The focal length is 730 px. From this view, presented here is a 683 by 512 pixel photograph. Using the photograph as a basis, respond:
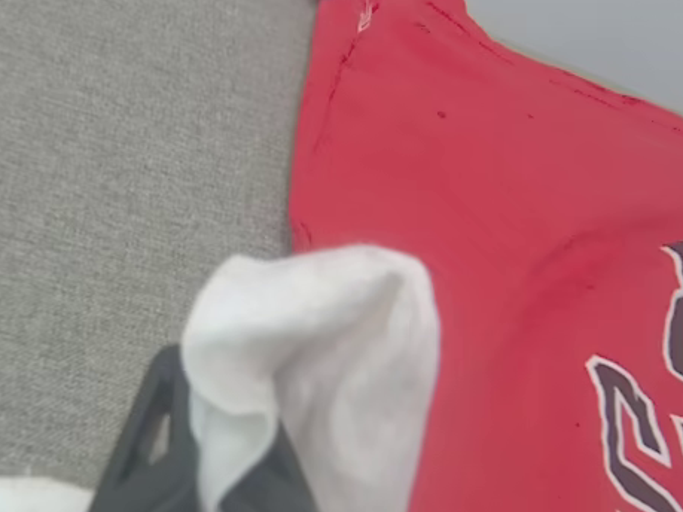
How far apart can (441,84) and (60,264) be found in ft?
0.629

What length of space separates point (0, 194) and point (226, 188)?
0.065 metres

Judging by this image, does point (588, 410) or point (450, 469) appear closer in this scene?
point (450, 469)

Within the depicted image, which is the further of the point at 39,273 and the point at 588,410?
the point at 588,410

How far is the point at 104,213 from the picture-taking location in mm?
187

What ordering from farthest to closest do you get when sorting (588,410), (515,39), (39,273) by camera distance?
(515,39) → (588,410) → (39,273)

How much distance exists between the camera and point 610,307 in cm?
24.5

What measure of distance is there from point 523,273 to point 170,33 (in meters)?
0.149

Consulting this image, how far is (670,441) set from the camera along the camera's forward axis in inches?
8.39

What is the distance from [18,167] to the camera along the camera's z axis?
0.185m

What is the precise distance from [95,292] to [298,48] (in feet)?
0.535

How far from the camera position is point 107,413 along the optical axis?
148mm

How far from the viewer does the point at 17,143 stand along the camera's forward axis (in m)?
0.191

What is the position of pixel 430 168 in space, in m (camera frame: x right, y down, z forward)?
(0.030, -0.030, 0.260)

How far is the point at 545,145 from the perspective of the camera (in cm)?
30.8

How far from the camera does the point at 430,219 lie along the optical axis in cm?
23.9

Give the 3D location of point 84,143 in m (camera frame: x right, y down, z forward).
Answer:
(-0.073, -0.032, 0.202)

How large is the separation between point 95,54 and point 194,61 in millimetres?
36

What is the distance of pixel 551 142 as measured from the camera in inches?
12.28

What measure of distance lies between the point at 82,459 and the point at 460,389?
0.096 m

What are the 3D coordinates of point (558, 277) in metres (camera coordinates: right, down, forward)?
(0.068, 0.007, 0.244)

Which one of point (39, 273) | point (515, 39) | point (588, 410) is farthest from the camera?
point (515, 39)
